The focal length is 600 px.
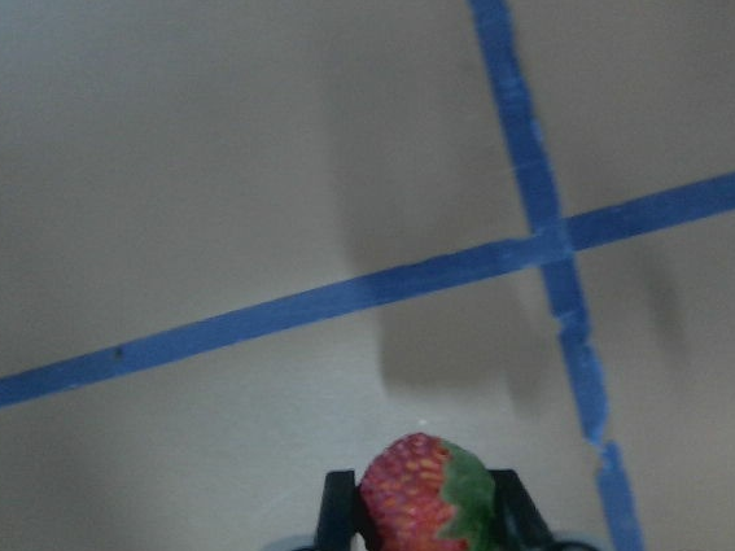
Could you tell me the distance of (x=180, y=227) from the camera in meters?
0.179

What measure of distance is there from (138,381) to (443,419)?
0.098 metres

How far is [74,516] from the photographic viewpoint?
0.210 metres

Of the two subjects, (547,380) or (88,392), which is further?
(88,392)

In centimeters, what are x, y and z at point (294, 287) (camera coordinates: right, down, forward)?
(-2.2, 0.3, 17.9)

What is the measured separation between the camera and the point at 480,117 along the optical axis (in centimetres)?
16.1

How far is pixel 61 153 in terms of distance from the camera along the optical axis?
17.9cm

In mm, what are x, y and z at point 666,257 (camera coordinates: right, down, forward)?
(82, -5, 163)

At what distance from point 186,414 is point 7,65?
0.116 m

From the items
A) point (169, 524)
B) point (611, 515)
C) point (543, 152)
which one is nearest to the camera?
point (543, 152)

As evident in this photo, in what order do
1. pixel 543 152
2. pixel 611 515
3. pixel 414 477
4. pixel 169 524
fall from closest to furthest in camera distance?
pixel 414 477 → pixel 543 152 → pixel 611 515 → pixel 169 524

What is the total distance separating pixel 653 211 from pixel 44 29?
0.175 metres

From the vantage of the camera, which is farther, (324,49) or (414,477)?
(324,49)

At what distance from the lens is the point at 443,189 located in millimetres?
167

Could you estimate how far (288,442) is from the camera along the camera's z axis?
19.1cm

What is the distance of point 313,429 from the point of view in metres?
0.189

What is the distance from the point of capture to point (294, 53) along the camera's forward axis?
6.43 inches

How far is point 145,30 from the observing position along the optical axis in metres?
0.167

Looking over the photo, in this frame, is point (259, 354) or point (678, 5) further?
point (259, 354)

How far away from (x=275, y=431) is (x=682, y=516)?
128 millimetres

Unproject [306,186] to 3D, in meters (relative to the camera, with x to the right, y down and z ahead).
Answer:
(-0.017, -0.025, 0.171)

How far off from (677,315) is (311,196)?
108 millimetres

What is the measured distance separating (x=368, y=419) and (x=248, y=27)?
0.118 m
